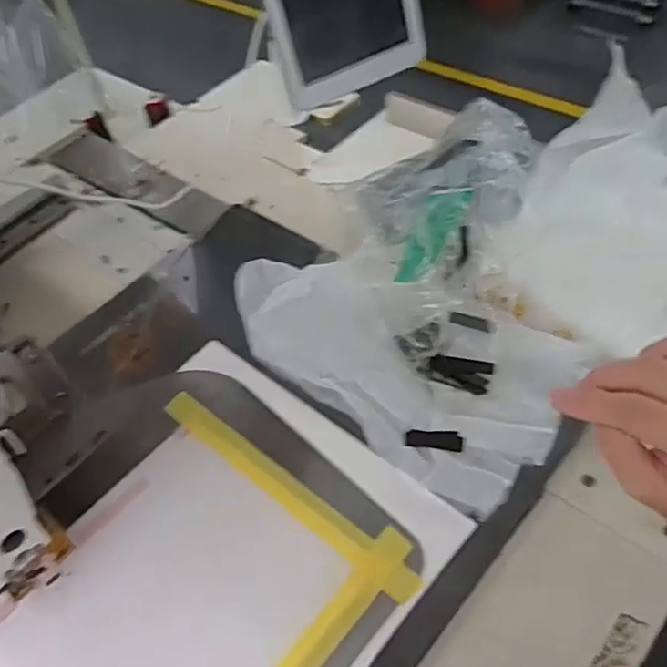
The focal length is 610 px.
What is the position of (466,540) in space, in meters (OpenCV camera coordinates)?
(0.099, 0.157, 0.443)

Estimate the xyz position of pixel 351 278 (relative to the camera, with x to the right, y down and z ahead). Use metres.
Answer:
(0.015, -0.046, 0.547)

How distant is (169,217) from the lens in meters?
0.712

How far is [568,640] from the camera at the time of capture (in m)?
0.412

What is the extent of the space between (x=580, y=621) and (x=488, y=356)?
213 millimetres

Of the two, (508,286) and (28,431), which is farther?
(508,286)

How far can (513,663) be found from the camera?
0.401 m

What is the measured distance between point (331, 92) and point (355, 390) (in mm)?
313

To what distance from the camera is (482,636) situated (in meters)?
0.412

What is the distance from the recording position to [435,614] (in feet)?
1.362

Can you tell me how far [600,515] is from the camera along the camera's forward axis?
0.467m

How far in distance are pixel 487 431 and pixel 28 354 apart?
36.7 centimetres

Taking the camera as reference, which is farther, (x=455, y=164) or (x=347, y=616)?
(x=455, y=164)

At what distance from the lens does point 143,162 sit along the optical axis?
2.672 ft

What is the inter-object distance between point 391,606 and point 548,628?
114mm

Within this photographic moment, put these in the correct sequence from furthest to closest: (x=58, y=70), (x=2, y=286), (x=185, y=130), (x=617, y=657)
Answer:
(x=58, y=70), (x=185, y=130), (x=2, y=286), (x=617, y=657)

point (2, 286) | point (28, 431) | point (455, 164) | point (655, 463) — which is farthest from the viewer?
point (2, 286)

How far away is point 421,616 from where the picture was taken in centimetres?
41.2

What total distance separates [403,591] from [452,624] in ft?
0.136

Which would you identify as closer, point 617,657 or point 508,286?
point 617,657

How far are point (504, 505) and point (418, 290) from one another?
7.64 inches

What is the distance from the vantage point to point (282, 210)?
748 millimetres

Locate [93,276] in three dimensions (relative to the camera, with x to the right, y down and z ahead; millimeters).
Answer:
(-269, -60, 672)
